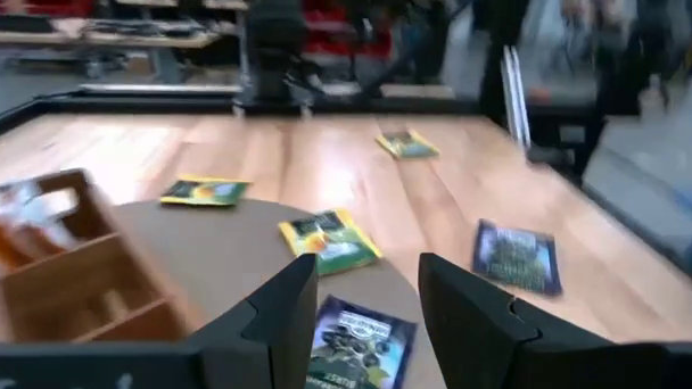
Ignoring left-right and up-down, how far ahead of the fingers along the gripper's pointing direction is the yellow-green packet at (198, 191)?
~25.8 centimetres
What direction, left or right, puts the gripper in line with the yellow-green packet at (198, 191)?
left
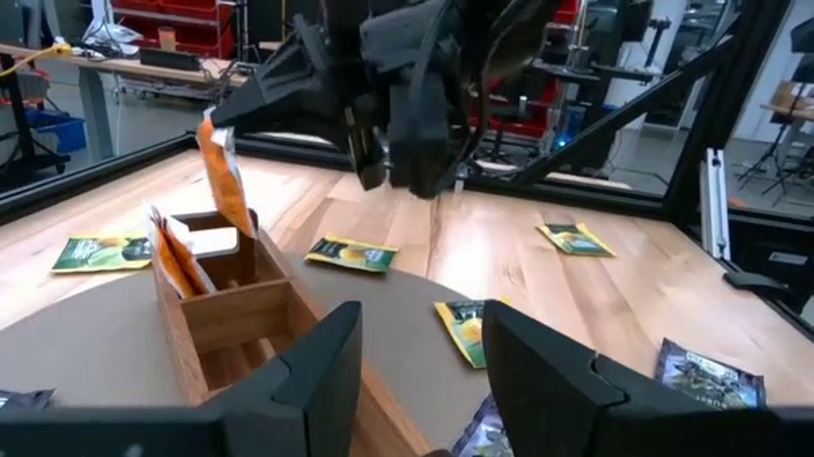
Ignoring left-right and up-down, how far ahead of the fingers along the gripper's pointing direction is the wooden tray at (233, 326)?
~13.3 centimetres
What direction, left or right, puts the gripper in line with the orange-and-white packet at (221, 160)?
left
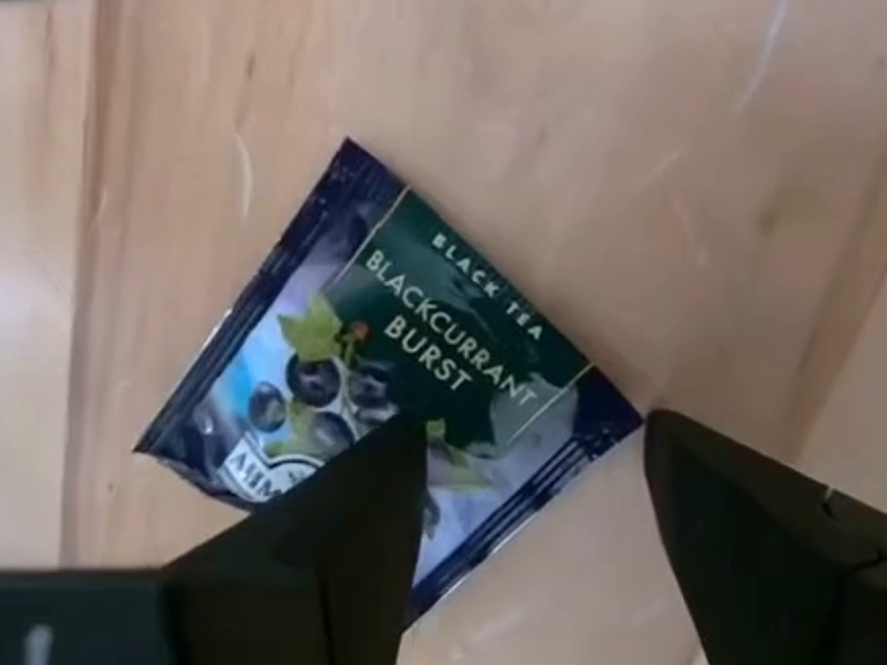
Ignoring left-right and up-down, how far ahead of the fingers along the gripper's pointing direction is the navy blackcurrant packet?
~0.8 centimetres
What direction, left or right, puts the gripper in line with the navy blackcurrant packet?
left
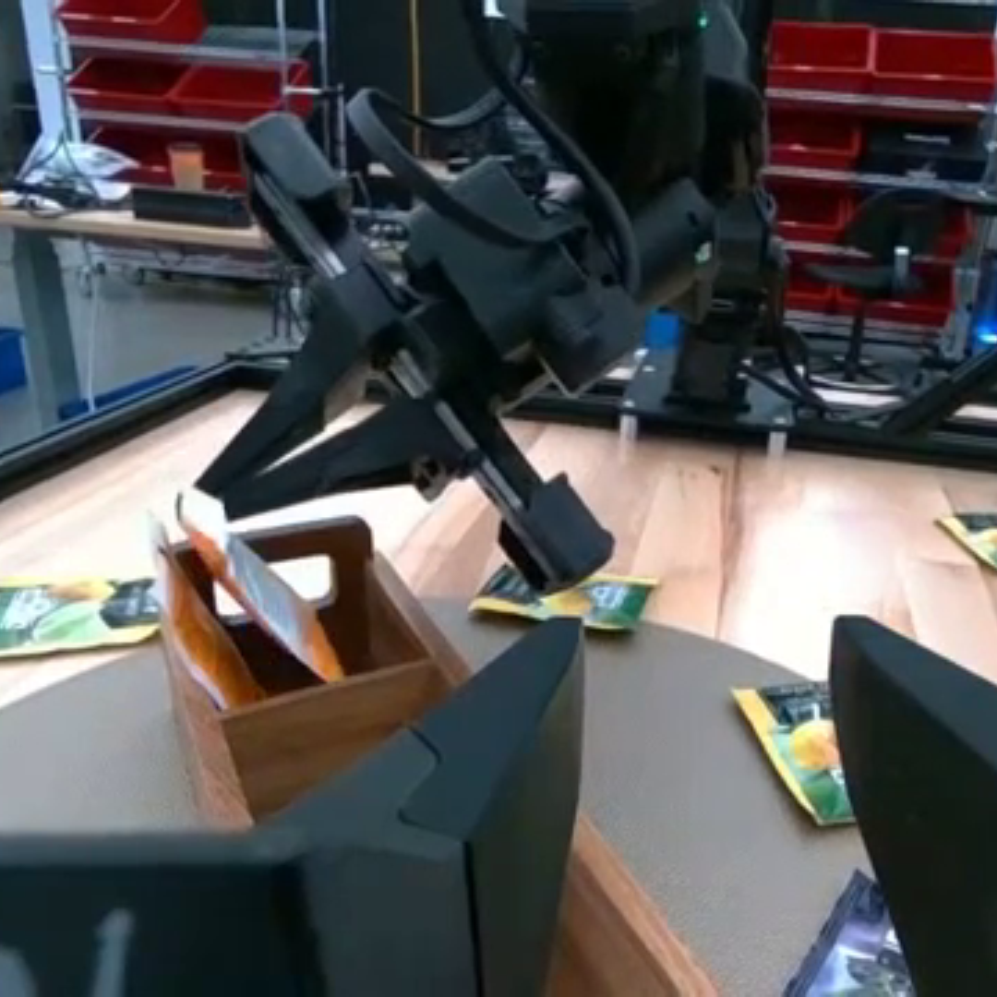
Ignoring left-right and up-down, how far ahead of the fingers along the gripper's pointing direction is the wooden tray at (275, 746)?
~12.0 centimetres
What direction, left or right, puts the gripper in line with the orange-and-white packet at (245, 571)?
left
